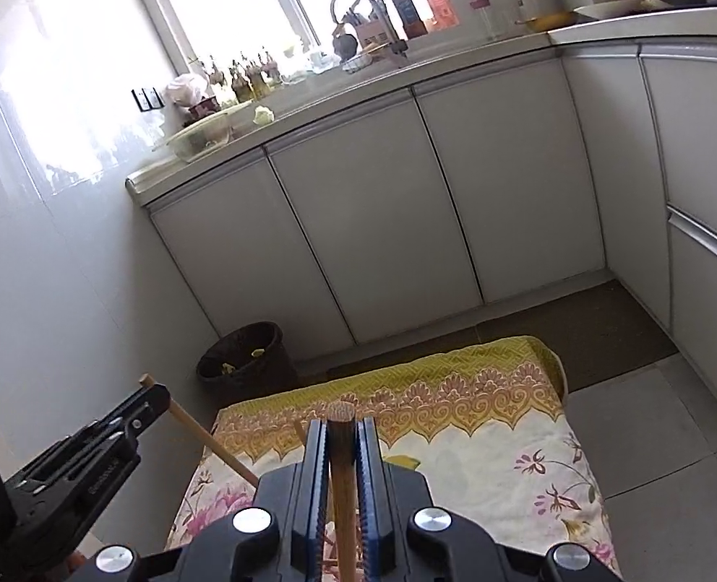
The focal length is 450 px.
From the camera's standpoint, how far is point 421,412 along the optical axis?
657mm

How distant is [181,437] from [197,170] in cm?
69.6

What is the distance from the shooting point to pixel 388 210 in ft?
3.766

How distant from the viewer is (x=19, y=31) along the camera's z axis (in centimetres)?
75.7

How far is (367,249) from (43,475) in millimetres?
1062

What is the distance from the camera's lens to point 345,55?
4.818 ft

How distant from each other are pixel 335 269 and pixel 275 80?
845 millimetres

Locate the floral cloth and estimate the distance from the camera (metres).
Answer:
(496, 470), 0.513 metres

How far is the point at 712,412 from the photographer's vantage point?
706 mm

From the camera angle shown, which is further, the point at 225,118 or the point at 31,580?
the point at 225,118

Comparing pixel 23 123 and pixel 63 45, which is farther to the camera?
pixel 63 45

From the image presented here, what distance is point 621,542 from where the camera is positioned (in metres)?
0.589

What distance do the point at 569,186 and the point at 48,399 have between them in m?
1.311

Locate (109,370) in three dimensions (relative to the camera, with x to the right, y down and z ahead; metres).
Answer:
(-0.543, 0.167, 0.853)

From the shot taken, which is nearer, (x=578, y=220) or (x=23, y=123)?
(x=23, y=123)

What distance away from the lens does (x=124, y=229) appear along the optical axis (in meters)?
1.056

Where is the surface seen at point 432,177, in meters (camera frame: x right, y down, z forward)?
(0.189, -0.291, 1.103)

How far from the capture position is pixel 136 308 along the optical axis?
39.85 inches
